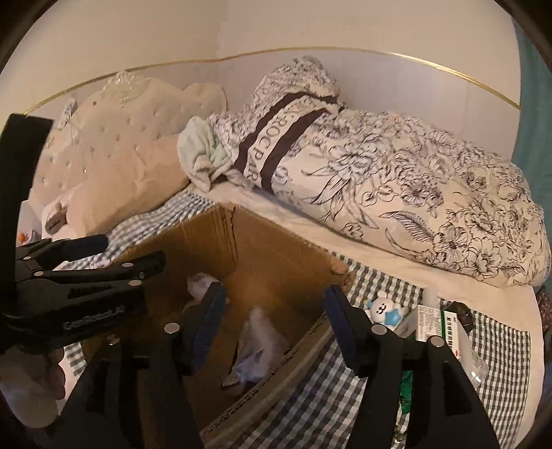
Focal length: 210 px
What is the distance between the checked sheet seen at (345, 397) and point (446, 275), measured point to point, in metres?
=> About 0.362 m.
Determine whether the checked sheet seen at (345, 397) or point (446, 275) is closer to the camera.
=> The checked sheet seen at (345, 397).
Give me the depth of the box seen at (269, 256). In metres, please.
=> About 0.311 m.
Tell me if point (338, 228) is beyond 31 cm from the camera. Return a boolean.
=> True
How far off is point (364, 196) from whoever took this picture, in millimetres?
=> About 423 mm.
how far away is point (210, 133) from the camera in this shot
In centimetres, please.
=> About 67.1 cm.
